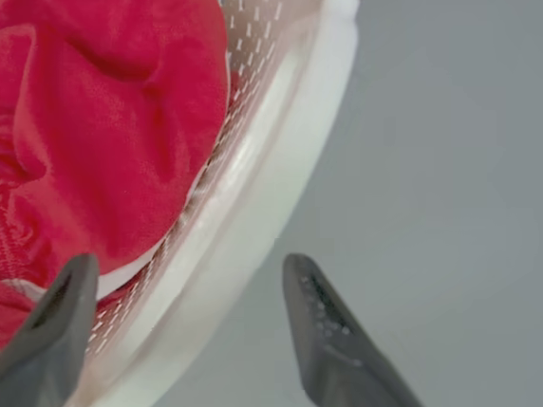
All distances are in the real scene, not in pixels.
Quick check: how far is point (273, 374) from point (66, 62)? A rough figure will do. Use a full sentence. Point (273, 374) and point (66, 62) sit about 8 in from each other.
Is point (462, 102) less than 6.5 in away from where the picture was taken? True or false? False
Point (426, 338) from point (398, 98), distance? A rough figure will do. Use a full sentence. The 3D distance between point (426, 338) and point (398, 98) comes to 6 in.
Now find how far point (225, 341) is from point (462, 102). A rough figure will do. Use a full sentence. A string stretched from point (462, 102) to point (225, 341) would measure 8 in.
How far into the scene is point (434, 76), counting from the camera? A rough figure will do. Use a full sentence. Point (434, 76) sits 12 in from the camera.
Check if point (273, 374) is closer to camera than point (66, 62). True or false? False
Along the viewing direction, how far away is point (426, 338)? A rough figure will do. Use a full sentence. The depth of point (426, 338) is 12 in.
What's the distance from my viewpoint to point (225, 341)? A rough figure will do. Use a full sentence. The camera sees point (225, 341) at a depth of 11 in.
